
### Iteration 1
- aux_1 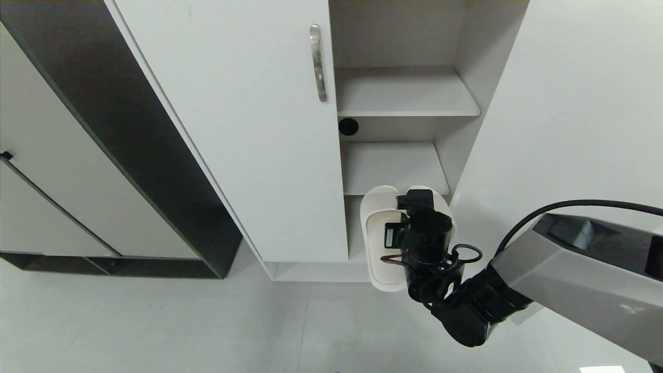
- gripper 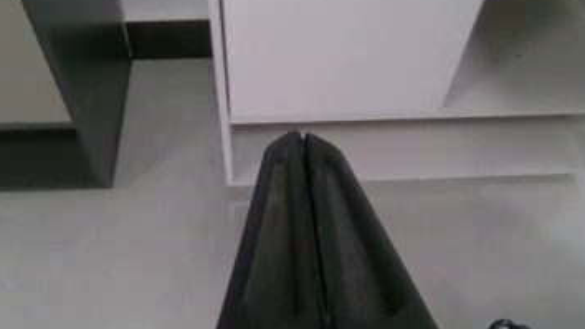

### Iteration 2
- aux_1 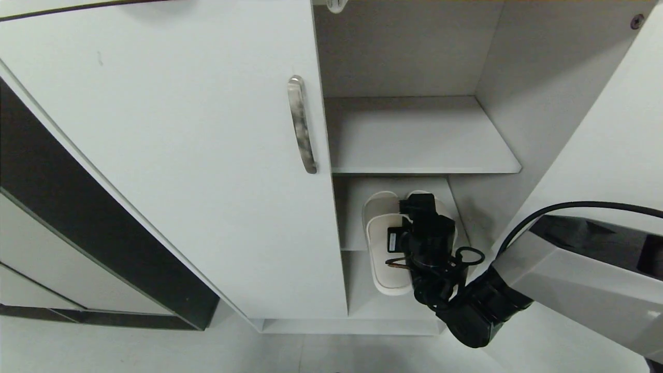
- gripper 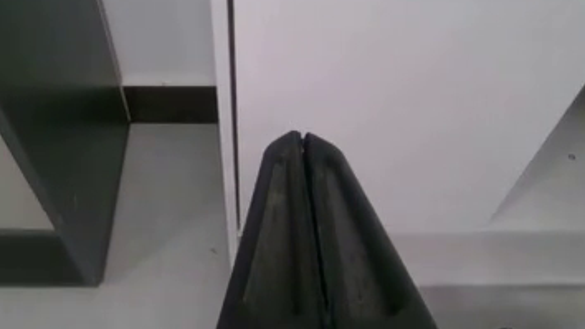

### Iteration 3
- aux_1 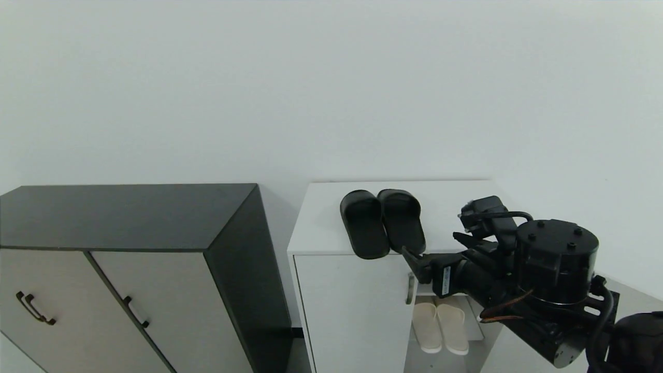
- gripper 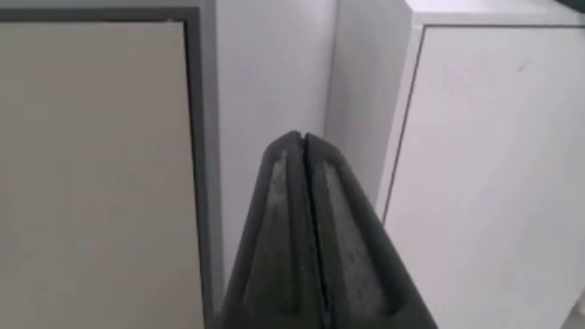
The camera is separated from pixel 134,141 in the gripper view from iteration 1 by 73.9 centimeters.
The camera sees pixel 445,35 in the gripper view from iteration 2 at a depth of 33.9 centimeters.
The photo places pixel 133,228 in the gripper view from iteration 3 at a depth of 47.4 centimeters.
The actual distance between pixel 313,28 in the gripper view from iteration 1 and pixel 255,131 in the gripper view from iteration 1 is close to 22.4 centimeters.
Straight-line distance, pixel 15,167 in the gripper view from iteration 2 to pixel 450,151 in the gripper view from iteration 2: 33.8 centimeters.
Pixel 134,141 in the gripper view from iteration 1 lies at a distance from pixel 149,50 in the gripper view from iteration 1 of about 16.0 centimeters.
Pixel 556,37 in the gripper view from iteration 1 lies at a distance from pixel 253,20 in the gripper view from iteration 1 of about 39.7 centimeters.
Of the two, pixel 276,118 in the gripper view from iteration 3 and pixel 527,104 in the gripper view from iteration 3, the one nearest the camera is pixel 527,104 in the gripper view from iteration 3.
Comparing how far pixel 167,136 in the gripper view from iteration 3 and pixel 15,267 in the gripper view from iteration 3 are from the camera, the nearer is pixel 167,136 in the gripper view from iteration 3.
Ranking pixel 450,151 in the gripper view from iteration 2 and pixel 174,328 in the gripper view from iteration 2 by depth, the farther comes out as pixel 174,328 in the gripper view from iteration 2.
